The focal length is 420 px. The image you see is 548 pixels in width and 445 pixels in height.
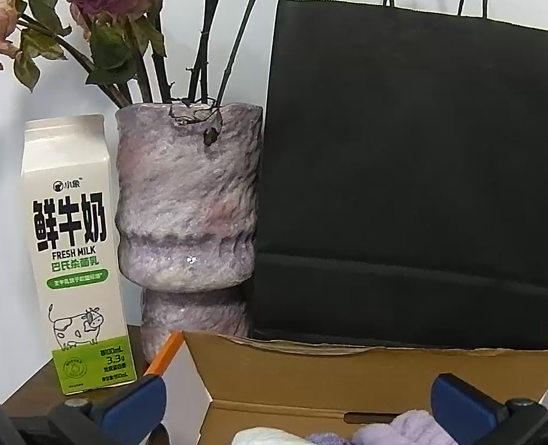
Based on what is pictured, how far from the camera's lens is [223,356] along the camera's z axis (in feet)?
1.004

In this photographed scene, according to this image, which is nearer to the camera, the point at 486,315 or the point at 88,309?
the point at 486,315

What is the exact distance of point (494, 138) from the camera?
0.266 m

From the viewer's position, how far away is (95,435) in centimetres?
7.3

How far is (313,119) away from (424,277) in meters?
0.143

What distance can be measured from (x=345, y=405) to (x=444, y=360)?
0.087 meters

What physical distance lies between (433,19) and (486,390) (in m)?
0.294

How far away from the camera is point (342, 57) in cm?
28.4

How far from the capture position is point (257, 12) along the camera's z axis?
1.255 ft

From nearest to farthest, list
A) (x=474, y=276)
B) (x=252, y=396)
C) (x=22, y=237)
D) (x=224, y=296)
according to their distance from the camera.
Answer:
(x=474, y=276)
(x=252, y=396)
(x=224, y=296)
(x=22, y=237)

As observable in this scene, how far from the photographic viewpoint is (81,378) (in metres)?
0.319

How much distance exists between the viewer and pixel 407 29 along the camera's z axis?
0.887ft

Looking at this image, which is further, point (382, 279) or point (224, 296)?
point (224, 296)

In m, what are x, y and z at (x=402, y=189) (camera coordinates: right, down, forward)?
(0.092, -0.025, 0.291)

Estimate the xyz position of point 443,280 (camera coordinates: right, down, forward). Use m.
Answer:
(0.127, 0.042, 0.293)

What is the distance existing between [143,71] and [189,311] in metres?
0.199

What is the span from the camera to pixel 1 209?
1.619ft

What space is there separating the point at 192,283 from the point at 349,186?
140 millimetres

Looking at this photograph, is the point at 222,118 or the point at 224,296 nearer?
the point at 222,118

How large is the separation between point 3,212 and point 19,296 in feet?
0.407

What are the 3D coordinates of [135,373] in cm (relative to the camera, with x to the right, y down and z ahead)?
(-12.8, 13.3, 34.6)

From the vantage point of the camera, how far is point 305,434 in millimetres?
287

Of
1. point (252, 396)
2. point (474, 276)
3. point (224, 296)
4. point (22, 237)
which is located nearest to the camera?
point (474, 276)
